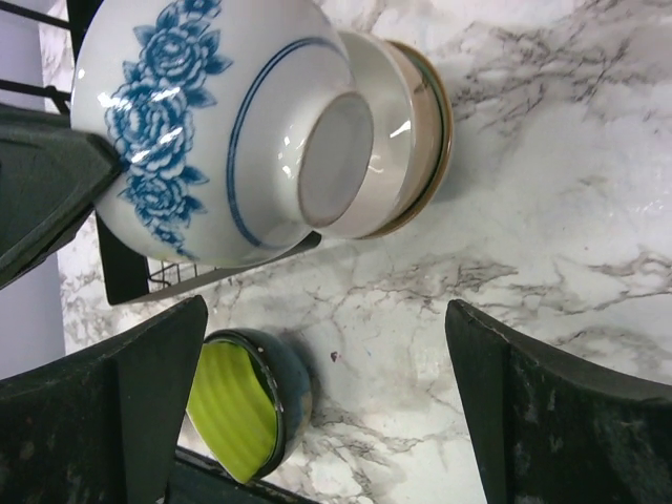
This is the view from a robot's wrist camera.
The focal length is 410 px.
Prompt: Camera-to-spot at (574,114) range, in meters? A rough figure will do.
Response: Around 0.24 m.

Prompt: What is the distance between the spot at (538,428) and the spot at (53,468), measured point to point, in meters? A rough figure will do.
Response: 0.09 m or so.

Prompt: how far away is the spot at (509,369) from the spot at (378,381)
(in meters) A rough figure will do.
Response: 0.25 m or so.

Prompt: What's the spatial distance between the spot at (176,71) and the spot at (574,114), in meters? A rough figure will do.
Response: I get 0.22 m.

Prompt: Need depth of the spot at (285,138) from the camera. (in meters) A rough figure will do.
Response: Maybe 0.12 m.

Prompt: From where this photo was taken, how far away is the spot at (378,381), in meters? A rough figure will do.
Response: Approximately 0.33 m.

Prompt: I'm trying to figure out how much farther back the spot at (176,71) is than the spot at (53,468). Any idea, in meters? A rough figure will do.
Response: Just about 0.04 m.

